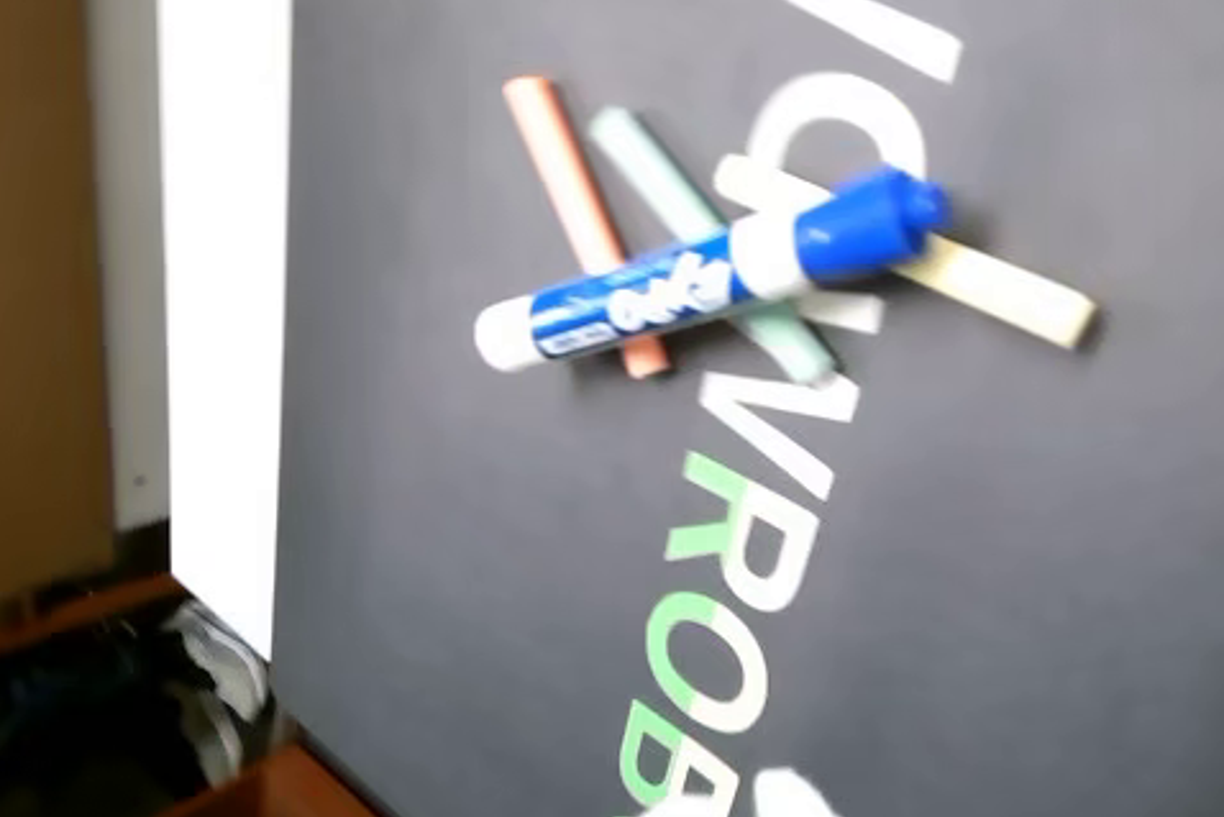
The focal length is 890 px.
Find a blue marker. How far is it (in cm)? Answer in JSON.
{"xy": [772, 257], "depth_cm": 17.6}
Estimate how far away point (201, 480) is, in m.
0.384
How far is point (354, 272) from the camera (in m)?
0.294
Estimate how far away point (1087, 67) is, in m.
0.161
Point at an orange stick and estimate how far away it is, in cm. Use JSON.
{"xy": [539, 116], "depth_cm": 22.4}
